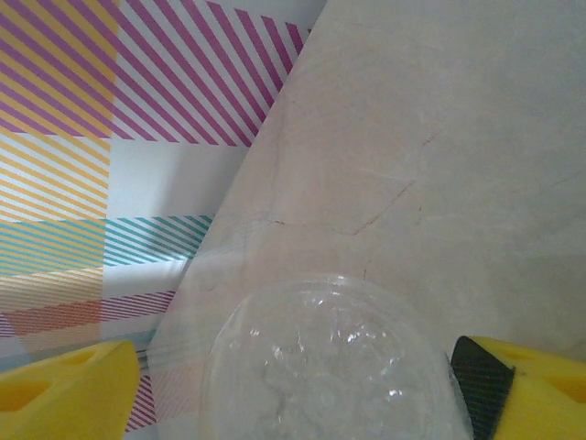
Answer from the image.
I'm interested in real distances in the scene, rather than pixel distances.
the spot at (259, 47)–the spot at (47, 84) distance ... 0.097 metres
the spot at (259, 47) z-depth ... 0.172 metres
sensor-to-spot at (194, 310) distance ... 0.355 metres
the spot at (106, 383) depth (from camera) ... 0.079 metres
